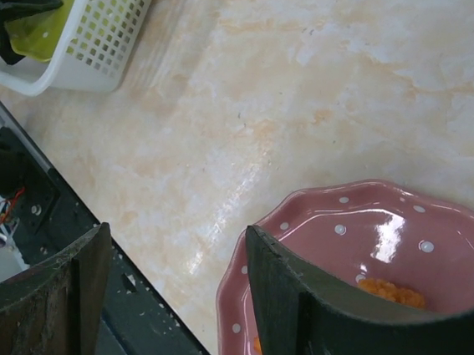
Question: Must the jaws be moved left so they line up with the pink dotted plate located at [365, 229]?
[A] Yes
[B] No
Answer: [B]

Question: Tell me how much farther the gripper must advance to line up with the pink dotted plate.
[A] 4.8 cm
[B] 7.7 cm
[C] 3.0 cm
Answer: [A]

